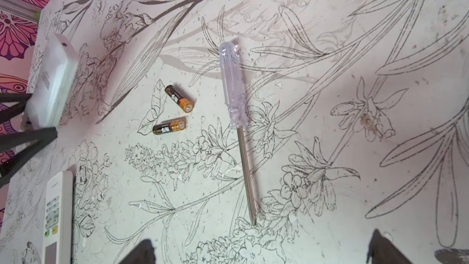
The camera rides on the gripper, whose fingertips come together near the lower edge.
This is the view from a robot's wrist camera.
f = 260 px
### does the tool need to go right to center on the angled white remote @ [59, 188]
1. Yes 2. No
2.

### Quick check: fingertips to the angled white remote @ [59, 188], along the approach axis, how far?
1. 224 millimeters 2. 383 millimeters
1.

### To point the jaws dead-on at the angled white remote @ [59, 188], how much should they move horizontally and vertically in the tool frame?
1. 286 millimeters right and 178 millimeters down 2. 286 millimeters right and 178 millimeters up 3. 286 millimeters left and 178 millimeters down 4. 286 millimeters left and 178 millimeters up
3.

